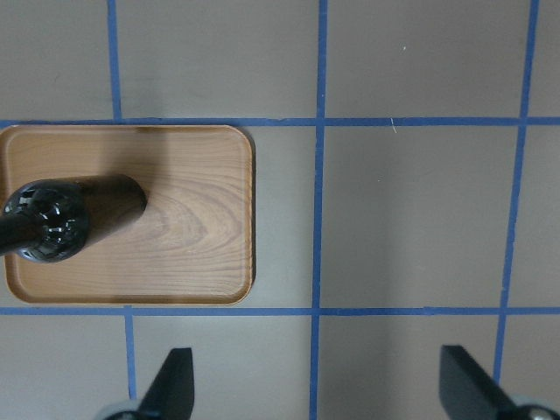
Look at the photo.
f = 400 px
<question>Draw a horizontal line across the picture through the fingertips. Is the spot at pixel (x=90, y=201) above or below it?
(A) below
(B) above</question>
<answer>B</answer>
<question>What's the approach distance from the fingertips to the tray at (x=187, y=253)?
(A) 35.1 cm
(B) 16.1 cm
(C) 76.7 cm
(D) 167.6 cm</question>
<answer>A</answer>
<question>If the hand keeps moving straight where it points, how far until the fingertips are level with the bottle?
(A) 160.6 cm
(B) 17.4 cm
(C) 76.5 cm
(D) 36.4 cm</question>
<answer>B</answer>
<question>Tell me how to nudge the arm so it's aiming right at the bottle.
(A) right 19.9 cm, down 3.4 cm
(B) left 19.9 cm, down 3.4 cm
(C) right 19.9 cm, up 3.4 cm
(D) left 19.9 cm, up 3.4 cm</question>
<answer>D</answer>
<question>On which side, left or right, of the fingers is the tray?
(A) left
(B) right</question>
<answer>A</answer>
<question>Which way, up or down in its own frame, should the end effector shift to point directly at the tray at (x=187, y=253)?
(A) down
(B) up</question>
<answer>A</answer>
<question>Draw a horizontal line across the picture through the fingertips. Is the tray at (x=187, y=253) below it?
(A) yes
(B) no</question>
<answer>B</answer>
